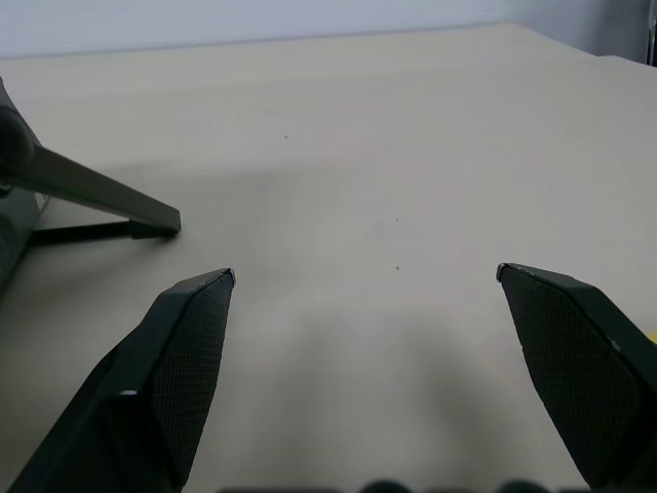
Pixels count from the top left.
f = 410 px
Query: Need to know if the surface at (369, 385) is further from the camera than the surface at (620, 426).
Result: Yes
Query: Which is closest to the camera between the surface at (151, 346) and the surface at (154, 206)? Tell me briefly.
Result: The surface at (151, 346), I think.
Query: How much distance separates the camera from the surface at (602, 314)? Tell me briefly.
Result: Around 0.069 m.
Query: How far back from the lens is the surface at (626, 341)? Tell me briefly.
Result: Roughly 0.064 m.
